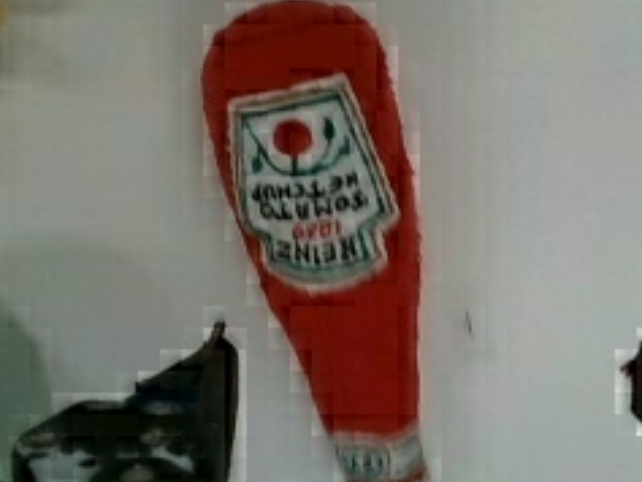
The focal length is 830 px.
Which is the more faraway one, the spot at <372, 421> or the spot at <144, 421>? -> The spot at <372, 421> is the more distant one.
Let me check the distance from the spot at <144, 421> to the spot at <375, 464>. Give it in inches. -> About 8.1 in, straight-line.
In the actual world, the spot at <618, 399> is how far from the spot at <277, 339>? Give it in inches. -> Looks like 5.4 in.
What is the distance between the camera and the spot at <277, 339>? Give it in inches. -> It's 13.2 in away.
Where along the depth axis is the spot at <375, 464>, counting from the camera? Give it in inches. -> It's roughly 12.3 in from the lens.
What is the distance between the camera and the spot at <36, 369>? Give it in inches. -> 12.6 in or so.
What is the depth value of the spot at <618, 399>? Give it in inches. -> Approximately 13.5 in.
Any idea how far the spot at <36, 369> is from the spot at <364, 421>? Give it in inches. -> Around 5.0 in, point to point.
